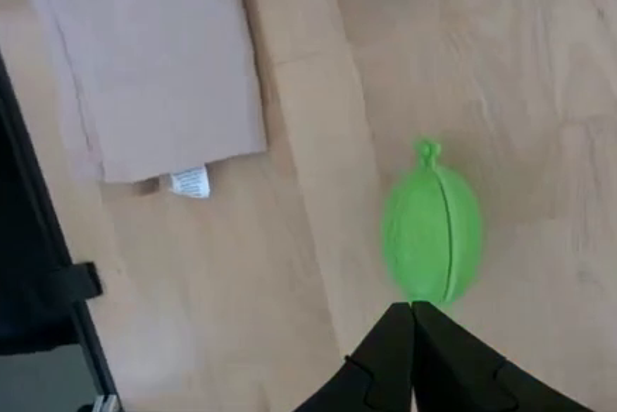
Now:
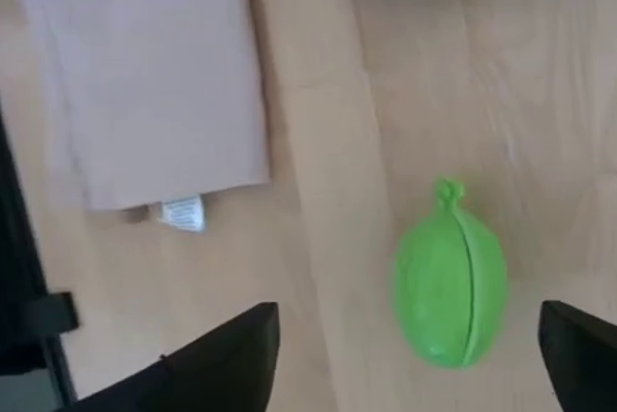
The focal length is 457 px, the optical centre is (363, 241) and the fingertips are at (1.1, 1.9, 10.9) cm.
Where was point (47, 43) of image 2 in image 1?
[56, 34]
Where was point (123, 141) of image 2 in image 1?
[131, 119]
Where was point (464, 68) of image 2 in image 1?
[438, 36]
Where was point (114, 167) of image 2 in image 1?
[125, 143]
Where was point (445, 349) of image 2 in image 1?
[430, 289]
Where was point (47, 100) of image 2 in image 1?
[59, 86]
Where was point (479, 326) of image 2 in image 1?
[458, 267]
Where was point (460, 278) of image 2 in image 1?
[439, 226]
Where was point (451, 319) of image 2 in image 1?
[432, 263]
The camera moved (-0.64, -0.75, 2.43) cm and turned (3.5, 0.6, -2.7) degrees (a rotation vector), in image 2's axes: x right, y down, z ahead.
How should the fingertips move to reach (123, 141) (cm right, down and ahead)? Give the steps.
In image 1: (131, 119)
Lens distortion: small
Without the rotation = (131, 119) rotated by (-3.5, -0.6, 2.7) degrees = (134, 137)
Shift in x = 134 − 123 = 11 px
Pixels from centre = 134 − 363 = -229 px
Depth = (focal length × move right − pixels from centre × move ahead) / shift = (457 × (-0.64) − (-229) × 2.43) / 11 = (-292.48 − (-556.47)) / 11 = 263.99 / 11 = 24.0 cm
Right of the camera = (x − centre x) × depth / focal length = (123 − 363) × 24.0 / 457 = -12.6 cm
Down from the camera = (y − centre y) × depth / focal length = (141 − 241) × 24.0 / 457 = -5.3 cm
Offset = (right, down, depth) − fingertips = (-12.6, -5.3, 24.0) − (1.1, 1.9, 10.9) = (-13.7, -7.2, 13.1) cm
Between the fingers? no
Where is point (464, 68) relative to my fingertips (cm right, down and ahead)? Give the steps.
In image 1: (438, 36)
Lens distortion: small
Without the rotation = (438, 36) rotated by (-3.5, -0.6, 2.7) degrees = (440, 72)
Shift in x = 440 − 464 = -24 px
Pixels from centre = 440 − 363 = 77 px
Depth = (focal length × move right − pixels from centre × move ahead) / shift = (457 × (-0.64) − 77 × 2.43) / (-24) = (-292.48 − 187.11) / (-24) = -479.59 / (-24) = 20.0 cm
Right of the camera = (x − centre x) × depth / focal length = (464 − 363) × 20.0 / 457 = 4.4 cm
Down from the camera = (y − centre y) × depth / focal length = (68 − 241) × 20.0 / 457 = -7.6 cm
Offset = (right, down, depth) − fingertips = (4.4, -7.6, 20.0) − (1.1, 1.9, 10.9) = (3.3, -9.5, 9.1) cm
Between the fingers? no
